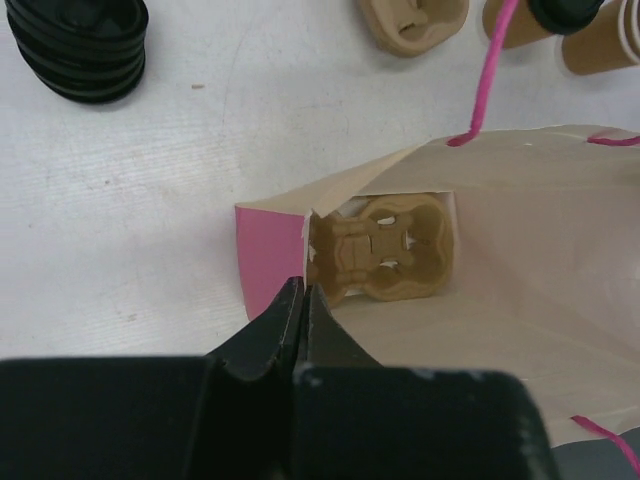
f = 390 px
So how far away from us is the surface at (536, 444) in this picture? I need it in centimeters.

roughly 3.0 centimeters

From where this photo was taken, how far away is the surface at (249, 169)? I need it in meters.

roughly 0.399 meters

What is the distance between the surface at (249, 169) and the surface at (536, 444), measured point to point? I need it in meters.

roughly 0.390 meters

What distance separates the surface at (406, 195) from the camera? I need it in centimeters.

roughly 38.4 centimeters

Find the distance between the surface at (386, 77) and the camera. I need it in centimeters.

roughly 43.2 centimeters

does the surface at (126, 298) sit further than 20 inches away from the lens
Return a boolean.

false

